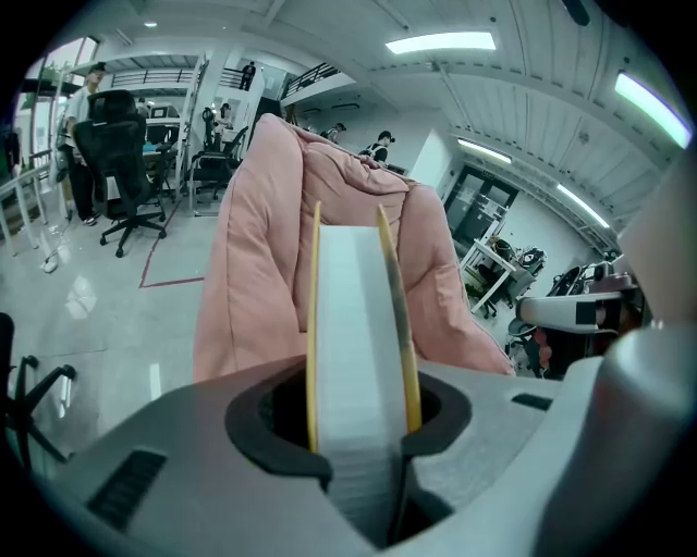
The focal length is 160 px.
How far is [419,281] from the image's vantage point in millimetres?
519

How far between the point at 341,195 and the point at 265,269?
0.29 metres

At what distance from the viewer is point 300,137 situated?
34.3 centimetres

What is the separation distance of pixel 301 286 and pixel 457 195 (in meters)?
5.79

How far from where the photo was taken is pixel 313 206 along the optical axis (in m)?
0.39

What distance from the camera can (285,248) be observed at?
0.31 metres

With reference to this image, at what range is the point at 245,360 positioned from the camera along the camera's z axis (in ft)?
0.53

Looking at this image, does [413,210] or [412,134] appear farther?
[412,134]

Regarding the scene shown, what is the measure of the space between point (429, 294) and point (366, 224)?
286mm

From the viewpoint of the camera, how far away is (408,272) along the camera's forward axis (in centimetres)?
53.0

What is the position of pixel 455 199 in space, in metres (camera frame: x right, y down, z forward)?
(3.405, -2.339, 4.278)

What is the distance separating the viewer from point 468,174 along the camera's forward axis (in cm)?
386.4

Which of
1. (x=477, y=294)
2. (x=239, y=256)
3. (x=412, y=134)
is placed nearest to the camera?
(x=239, y=256)

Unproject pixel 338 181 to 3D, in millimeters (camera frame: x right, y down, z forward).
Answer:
(-20, -247, 397)

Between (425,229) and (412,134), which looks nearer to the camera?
(425,229)

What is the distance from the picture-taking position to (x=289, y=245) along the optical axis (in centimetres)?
32.3

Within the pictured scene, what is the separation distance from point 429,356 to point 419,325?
0.09 m
